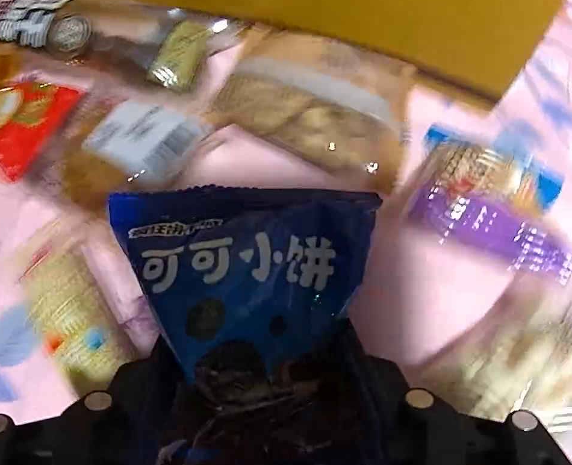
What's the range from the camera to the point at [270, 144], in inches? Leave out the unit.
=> 6.4
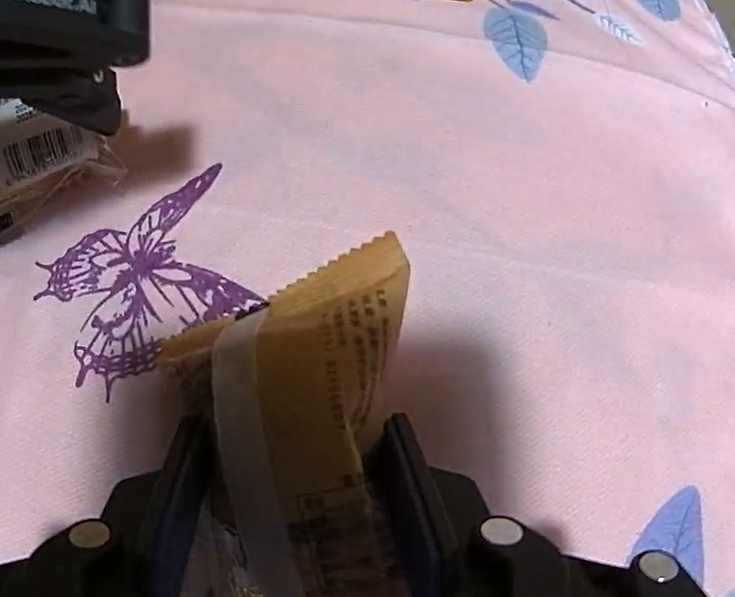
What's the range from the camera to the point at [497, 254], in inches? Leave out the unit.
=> 6.0
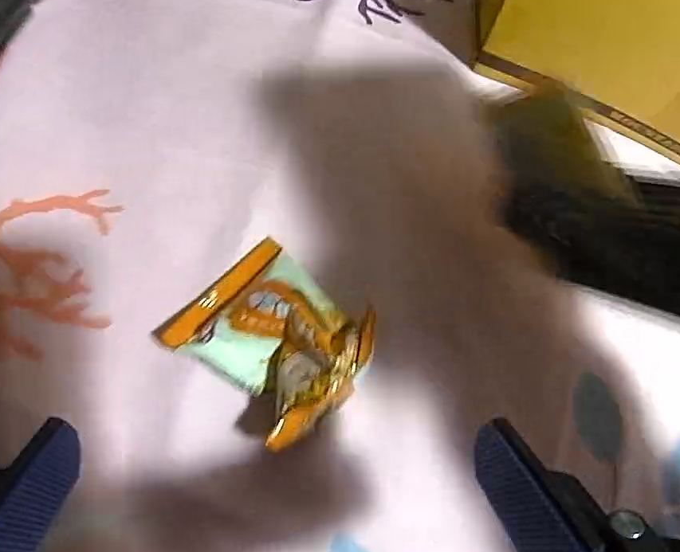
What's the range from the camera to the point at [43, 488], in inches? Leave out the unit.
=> 3.2
